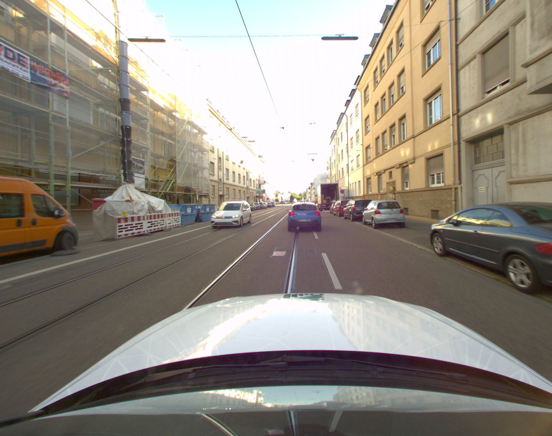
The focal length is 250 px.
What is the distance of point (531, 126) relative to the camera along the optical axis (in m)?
7.07

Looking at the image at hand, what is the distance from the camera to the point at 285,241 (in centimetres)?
936

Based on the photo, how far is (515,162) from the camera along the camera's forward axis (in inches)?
306

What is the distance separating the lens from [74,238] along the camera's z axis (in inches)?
360

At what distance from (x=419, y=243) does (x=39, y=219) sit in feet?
39.0

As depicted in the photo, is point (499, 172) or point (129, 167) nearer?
point (499, 172)

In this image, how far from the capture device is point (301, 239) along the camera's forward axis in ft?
31.8

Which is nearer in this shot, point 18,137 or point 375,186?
point 18,137

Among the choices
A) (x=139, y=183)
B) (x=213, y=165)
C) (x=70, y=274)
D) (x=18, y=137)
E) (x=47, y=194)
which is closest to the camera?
(x=70, y=274)

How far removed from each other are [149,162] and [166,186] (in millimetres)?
4123

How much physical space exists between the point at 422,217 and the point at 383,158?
8.18 meters

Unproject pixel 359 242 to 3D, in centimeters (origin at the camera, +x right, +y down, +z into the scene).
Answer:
(305, 86, 883)

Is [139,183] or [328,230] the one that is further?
[139,183]

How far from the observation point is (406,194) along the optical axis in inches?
659

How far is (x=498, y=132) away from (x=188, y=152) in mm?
23132

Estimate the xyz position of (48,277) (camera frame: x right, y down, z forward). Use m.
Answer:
(-4.87, 1.24, 6.02)

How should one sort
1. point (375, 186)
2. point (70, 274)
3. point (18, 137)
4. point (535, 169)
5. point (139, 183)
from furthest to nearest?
point (375, 186) → point (139, 183) → point (18, 137) → point (535, 169) → point (70, 274)

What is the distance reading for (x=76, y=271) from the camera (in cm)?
642

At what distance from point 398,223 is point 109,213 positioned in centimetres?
1449

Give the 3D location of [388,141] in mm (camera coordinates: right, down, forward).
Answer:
(9418, -6256, 19481)

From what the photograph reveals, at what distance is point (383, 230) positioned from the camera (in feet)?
37.9

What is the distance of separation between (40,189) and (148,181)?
11508 millimetres

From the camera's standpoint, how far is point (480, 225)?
15.8ft
